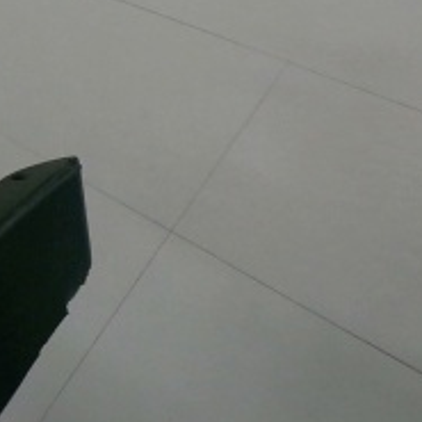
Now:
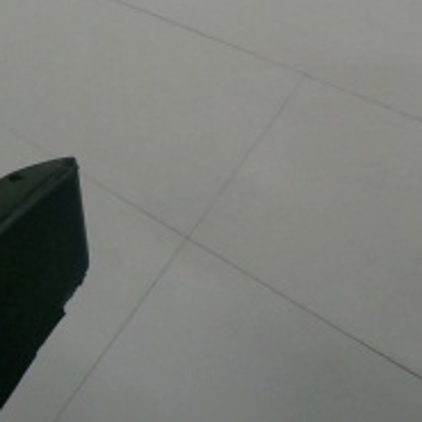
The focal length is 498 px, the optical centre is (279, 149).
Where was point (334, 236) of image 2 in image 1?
[319, 224]
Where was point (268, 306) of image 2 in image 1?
[253, 297]
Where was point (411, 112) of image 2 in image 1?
[395, 98]
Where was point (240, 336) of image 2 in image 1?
[226, 328]
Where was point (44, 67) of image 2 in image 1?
[22, 61]
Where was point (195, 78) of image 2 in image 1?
[176, 69]
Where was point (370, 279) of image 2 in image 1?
[356, 267]
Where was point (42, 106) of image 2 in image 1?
[21, 101]
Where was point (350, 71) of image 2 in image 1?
[332, 58]
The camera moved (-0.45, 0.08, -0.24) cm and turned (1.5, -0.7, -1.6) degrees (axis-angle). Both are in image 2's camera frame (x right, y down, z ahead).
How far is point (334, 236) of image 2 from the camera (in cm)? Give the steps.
Match in image 1: (319, 224)
Lens distortion: small
Without the rotation = (319, 224) rotated by (-1.5, 0.7, 1.6) degrees = (323, 239)
Parallax in x = 323 - 334 = -11 px
Pixels from centre = 323 - 279 = 44 px
Depth = (focal length * move right - pixels from centre * move ahead) / parallax = (498 * (-0.45) - 44 * (-0.24)) / (-11) = (-224.1 - (-10.56)) / (-11) = -213.54 / (-11) = 19.4 cm
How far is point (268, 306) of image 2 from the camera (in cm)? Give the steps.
Match in image 1: (253, 297)
Lens distortion: small
Without the rotation = (253, 297) rotated by (-1.5, 0.7, 1.6) degrees = (255, 310)
Parallax in x = 255 - 268 = -13 px
Pixels from centre = 255 - 279 = -24 px
Depth = (focal length * move right - pixels from centre * move ahead) / parallax = (498 * (-0.45) - (-24) * (-0.24)) / (-13) = (-224.1 - 5.76) / (-13) = -229.86 / (-13) = 17.7 cm
